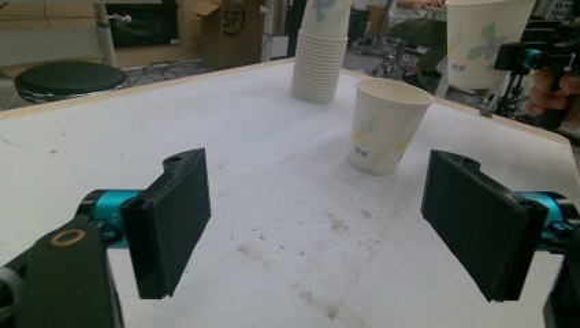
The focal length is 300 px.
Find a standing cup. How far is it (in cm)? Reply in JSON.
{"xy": [387, 123], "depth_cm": 26.7}
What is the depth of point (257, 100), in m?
0.43
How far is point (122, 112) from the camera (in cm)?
34.7
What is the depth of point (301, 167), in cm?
29.6
